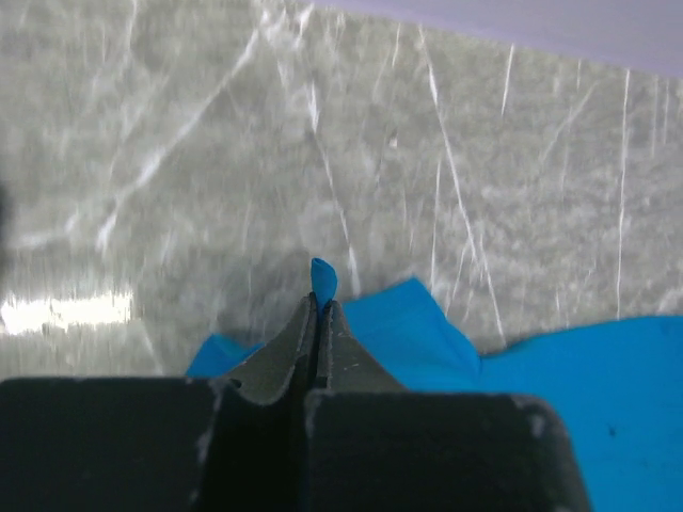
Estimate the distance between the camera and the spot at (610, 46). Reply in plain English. The spot at (610, 46) sits about 36.9 centimeters away.
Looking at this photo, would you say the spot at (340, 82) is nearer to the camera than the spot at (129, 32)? Nope
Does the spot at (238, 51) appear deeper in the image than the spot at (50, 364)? Yep
